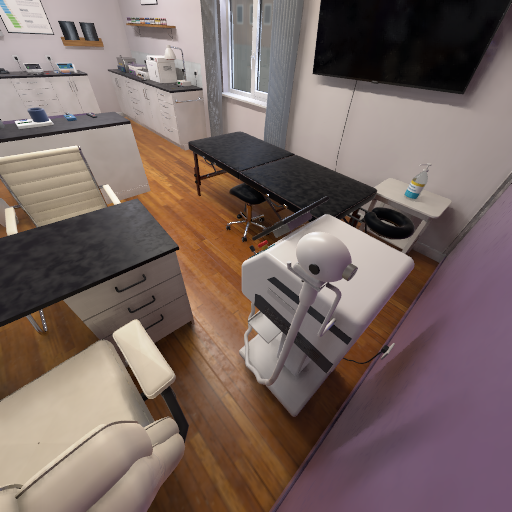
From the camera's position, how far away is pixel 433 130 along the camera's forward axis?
5.998 ft

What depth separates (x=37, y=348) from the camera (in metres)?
1.456

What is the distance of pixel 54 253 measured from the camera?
1.019 meters

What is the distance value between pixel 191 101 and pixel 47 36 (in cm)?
292.5

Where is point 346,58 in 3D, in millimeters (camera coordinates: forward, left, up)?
(1951, -775, 1692)

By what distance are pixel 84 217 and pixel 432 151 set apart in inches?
100.93

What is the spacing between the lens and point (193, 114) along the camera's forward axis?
147.39 inches

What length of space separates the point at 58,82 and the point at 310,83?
14.601ft

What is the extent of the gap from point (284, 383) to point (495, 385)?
3.726ft

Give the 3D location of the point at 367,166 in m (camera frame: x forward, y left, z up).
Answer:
(2.322, -1.137, 0.912)

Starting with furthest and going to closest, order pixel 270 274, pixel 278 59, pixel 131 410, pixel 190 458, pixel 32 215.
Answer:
pixel 278 59
pixel 32 215
pixel 190 458
pixel 131 410
pixel 270 274

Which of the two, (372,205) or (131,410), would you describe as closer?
(131,410)

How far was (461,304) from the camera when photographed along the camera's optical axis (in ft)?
2.150

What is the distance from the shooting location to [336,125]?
236.5cm

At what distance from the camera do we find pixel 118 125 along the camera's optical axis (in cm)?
233.3

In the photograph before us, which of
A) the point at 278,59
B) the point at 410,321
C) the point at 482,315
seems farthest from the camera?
the point at 278,59

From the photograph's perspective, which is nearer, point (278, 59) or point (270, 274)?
point (270, 274)

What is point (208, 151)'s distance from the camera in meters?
2.311

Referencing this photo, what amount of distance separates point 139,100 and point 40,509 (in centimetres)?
546.2

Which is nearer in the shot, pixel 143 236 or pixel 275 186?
pixel 143 236

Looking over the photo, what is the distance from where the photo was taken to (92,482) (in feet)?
0.845

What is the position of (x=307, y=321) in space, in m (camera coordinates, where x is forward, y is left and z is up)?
(0.721, -0.163, -0.207)

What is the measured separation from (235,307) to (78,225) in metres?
1.097
